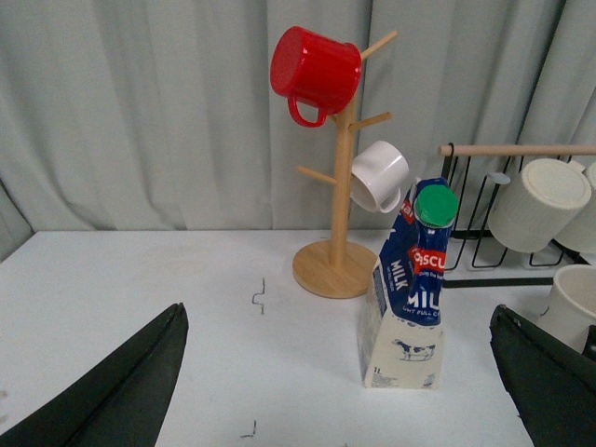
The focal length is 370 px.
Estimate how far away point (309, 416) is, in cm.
34.4
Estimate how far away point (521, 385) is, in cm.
8.7
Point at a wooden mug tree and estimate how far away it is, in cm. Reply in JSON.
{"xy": [333, 267], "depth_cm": 51.4}
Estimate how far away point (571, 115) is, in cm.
48.5
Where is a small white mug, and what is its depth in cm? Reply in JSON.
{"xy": [543, 199], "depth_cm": 40.3}
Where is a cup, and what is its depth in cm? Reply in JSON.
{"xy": [379, 169], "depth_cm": 45.1}
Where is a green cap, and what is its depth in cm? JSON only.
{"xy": [438, 204], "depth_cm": 27.1}
